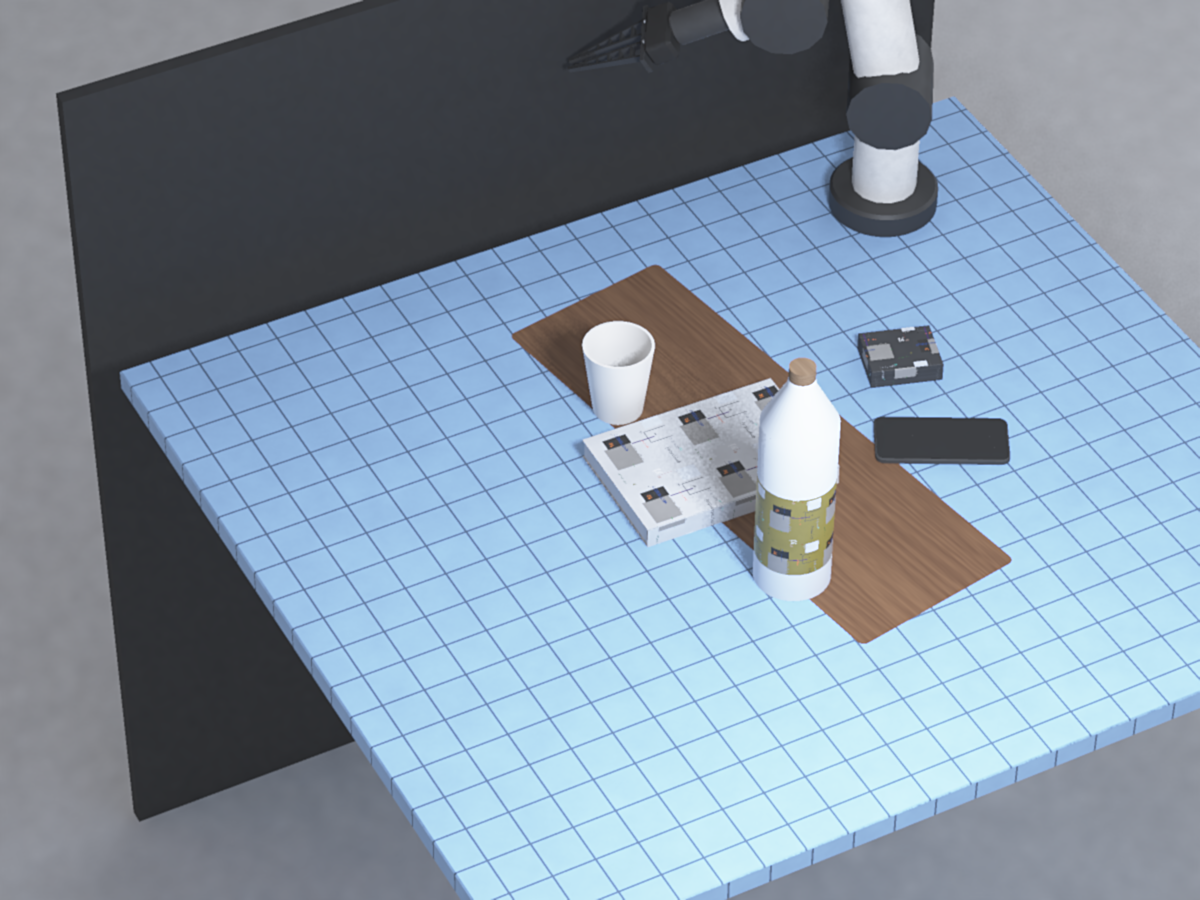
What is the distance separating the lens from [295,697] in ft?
17.629

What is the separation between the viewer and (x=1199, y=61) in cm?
664.4

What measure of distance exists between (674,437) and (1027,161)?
1.970m

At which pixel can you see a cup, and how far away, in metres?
(618,370), 4.605 metres

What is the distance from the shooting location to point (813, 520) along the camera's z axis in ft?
14.386

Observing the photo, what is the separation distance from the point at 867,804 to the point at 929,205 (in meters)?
0.980

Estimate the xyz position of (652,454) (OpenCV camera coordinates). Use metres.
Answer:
(0.061, 0.005, 4.602)

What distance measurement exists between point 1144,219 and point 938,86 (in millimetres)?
461

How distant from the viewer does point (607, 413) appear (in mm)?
4667

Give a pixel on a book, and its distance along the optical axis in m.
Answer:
(684, 464), 4.589 m

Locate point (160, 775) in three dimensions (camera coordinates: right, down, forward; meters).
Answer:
(-0.589, 0.436, 5.339)

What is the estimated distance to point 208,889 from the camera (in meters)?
5.288

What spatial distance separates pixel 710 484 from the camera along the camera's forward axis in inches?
179.71

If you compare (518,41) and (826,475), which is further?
(518,41)

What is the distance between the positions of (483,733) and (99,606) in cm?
149.1

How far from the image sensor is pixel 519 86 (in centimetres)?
488.0

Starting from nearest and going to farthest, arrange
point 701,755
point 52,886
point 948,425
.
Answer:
1. point 701,755
2. point 948,425
3. point 52,886

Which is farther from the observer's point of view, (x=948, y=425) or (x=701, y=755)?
(x=948, y=425)

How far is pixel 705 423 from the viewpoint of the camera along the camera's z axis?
4.641 metres
